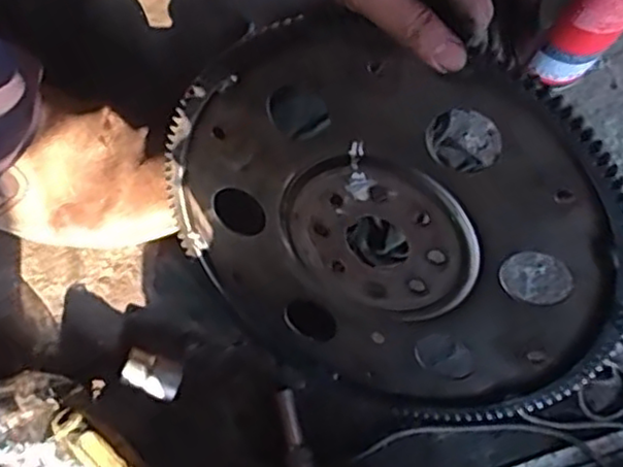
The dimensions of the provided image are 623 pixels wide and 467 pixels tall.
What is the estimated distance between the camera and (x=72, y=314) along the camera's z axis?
0.542 metres

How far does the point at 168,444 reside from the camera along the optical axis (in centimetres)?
54.0

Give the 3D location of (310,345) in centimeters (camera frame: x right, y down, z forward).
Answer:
(-0.1, 8.1, 53.7)

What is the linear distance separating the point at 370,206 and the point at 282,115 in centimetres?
7.8

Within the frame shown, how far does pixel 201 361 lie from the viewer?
1.832 feet

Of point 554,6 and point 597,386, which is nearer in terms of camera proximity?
point 554,6

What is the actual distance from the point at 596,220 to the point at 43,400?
1.274 feet

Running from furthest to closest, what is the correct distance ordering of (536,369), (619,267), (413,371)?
(413,371), (536,369), (619,267)

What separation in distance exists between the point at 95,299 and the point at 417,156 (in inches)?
11.14

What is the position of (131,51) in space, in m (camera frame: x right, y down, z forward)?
(-0.156, -0.160, 0.598)

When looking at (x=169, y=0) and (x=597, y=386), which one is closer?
(x=597, y=386)

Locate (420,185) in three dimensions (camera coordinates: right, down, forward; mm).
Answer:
(63, -30, 410)

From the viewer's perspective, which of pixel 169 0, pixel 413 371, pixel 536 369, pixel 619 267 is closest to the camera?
pixel 619 267

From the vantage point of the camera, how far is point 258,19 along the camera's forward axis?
0.607 m

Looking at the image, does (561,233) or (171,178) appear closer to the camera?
(561,233)

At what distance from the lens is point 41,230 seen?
518mm

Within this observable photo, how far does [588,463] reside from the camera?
53.8 centimetres

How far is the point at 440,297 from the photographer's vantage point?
1.493 ft

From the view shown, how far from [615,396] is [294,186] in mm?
298

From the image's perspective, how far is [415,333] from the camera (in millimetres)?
483

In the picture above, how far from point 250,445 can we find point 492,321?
8.45 inches

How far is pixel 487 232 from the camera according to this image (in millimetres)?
414

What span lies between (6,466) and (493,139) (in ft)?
1.418
